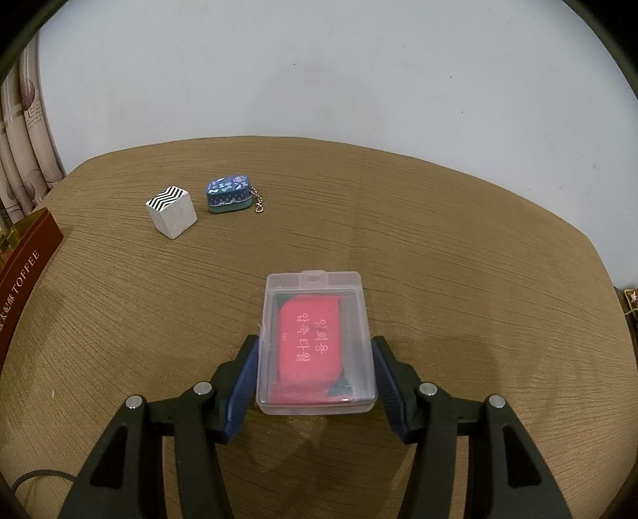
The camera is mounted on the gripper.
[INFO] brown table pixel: <459, 240>
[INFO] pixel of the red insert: <315, 343>
